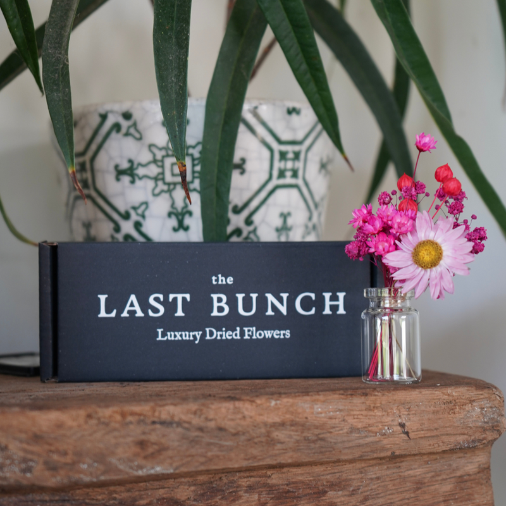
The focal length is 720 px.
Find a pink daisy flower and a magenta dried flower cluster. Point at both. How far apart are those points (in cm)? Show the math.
Pink daisy flower: pixel (431, 256), depth ≈ 37.3 cm
Magenta dried flower cluster: pixel (419, 232), depth ≈ 37.7 cm
Difference in the image plane ≈ 1.4 cm
Depth difference = 37.7 - 37.3 = 0.4 cm
Total distance = √(difference in the image plane² + depth difference²) = √(1.4² + 0.4²) = 1.5 cm
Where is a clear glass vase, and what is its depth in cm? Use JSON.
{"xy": [389, 338], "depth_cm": 40.2}
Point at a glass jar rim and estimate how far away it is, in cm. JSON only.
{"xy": [388, 293], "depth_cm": 39.8}
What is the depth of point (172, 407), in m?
0.345
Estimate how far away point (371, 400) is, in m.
0.363
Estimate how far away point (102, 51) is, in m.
0.593
